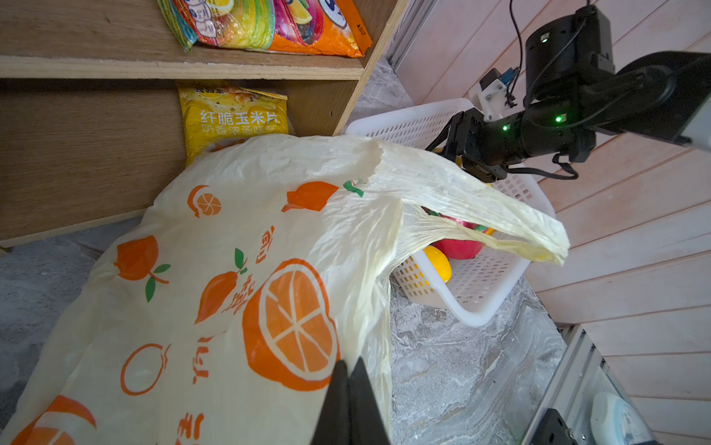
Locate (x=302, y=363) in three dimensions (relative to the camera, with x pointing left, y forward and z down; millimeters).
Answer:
(20, 107, 54)

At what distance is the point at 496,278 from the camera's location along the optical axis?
327 mm

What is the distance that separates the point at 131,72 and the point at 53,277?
0.20 metres

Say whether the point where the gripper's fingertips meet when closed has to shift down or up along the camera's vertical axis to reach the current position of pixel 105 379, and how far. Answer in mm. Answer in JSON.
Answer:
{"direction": "down", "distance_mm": 46}

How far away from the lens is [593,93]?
0.776 feet

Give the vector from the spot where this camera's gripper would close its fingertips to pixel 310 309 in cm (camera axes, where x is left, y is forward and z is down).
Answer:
(1.7, 2.0, -1.7)

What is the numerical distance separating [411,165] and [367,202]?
57 mm

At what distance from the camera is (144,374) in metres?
0.17

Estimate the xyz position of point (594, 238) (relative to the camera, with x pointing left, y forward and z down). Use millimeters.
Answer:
(-470, 474, 16)

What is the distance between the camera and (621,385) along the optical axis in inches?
19.80

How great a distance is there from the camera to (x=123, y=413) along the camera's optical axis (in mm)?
164

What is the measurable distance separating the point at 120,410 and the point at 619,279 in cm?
72.3

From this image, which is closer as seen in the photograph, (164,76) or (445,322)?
(164,76)

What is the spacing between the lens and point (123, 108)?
27.7 centimetres

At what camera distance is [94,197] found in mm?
237

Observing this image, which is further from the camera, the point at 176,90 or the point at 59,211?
the point at 176,90

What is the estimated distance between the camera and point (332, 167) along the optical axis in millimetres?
196

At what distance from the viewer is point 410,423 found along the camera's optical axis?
0.979 ft

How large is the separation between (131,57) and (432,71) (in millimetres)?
638

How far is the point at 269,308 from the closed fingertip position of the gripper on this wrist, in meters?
0.05

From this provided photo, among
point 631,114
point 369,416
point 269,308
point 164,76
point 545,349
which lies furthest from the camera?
point 545,349

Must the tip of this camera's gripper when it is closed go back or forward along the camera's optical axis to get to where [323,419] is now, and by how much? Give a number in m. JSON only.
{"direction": "back", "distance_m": 0.028}

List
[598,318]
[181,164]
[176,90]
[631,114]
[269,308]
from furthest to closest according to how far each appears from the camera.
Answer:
[598,318], [176,90], [181,164], [631,114], [269,308]

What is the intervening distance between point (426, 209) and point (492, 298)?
0.18 meters

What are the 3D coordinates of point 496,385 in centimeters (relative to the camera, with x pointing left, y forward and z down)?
(-22.4, 37.5, 21.9)

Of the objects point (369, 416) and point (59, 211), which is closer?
point (369, 416)

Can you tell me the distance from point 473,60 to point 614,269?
476mm
